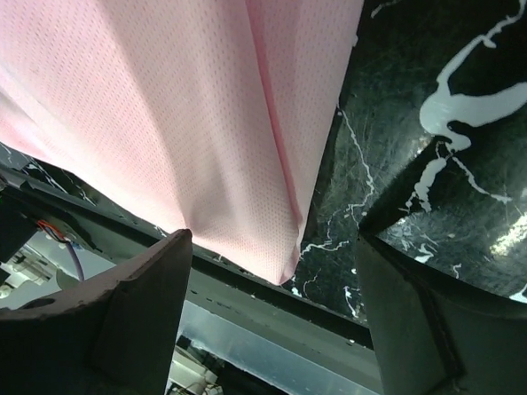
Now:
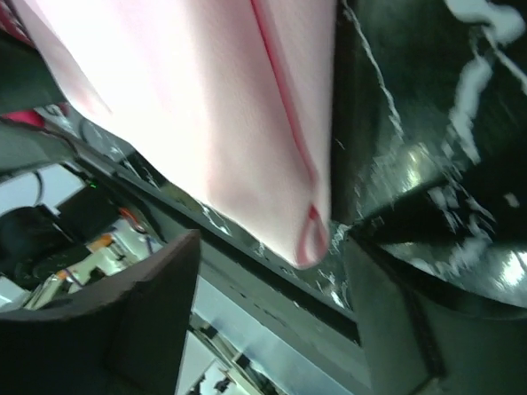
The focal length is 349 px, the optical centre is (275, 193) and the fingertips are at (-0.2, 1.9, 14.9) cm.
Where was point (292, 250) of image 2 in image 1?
[275, 274]
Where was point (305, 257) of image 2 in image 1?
[285, 276]
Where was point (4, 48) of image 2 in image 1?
out of view
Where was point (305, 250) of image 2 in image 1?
[285, 272]
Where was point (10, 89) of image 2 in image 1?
out of view
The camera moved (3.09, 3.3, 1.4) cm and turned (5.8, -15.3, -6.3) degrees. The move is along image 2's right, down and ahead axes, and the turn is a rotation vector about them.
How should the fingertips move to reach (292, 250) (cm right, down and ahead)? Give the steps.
In image 1: (275, 274)
Lens distortion: small
Without the rotation = (275, 274) rotated by (-5.8, 15.3, 6.3) degrees = (360, 321)
Shift in y = 321 - 250 = 71 px
Pixels from centre = 321 - 193 = 128 px
Depth = (focal length * move down - pixels from centre * move ahead) / shift = (349 * 3.3 - 128 * 1.4) / 71 = (1151.7 - 179.2) / 71 = 972.5 / 71 = 13.7 cm
Right of the camera = (x - centre x) * depth / focal length = (292 - 275) * 13.7 / 349 = 0.7 cm
Down from the camera = (y - centre y) * depth / focal length = (250 - 193) * 13.7 / 349 = 2.2 cm
From the fingertips = (right, down, depth) - fingertips = (0.7, 2.2, 13.7) - (-0.2, 1.9, 14.9) = (0.9, 0.3, -1.2) cm
Would the fingertips close on that exact spot? yes
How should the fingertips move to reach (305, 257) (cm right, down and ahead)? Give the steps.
In image 1: (285, 276)
Lens distortion: small
Without the rotation = (285, 276) rotated by (-5.8, 15.3, 6.3) degrees = (371, 325)
Shift in y = 325 - 257 = 68 px
Pixels from centre = 325 - 193 = 132 px
Depth = (focal length * move down - pixels from centre * move ahead) / shift = (349 * 3.3 - 132 * 1.4) / 68 = (1151.7 - 184.8) / 68 = 966.9 / 68 = 14.2 cm
Right of the camera = (x - centre x) * depth / focal length = (305 - 275) * 14.2 / 349 = 1.2 cm
Down from the camera = (y - centre y) * depth / focal length = (257 - 193) * 14.2 / 349 = 2.6 cm
From the fingertips = (right, down, depth) - fingertips = (1.2, 2.6, 14.2) - (-0.2, 1.9, 14.9) = (1.4, 0.7, -0.7) cm
Would the fingertips close on that exact spot? yes
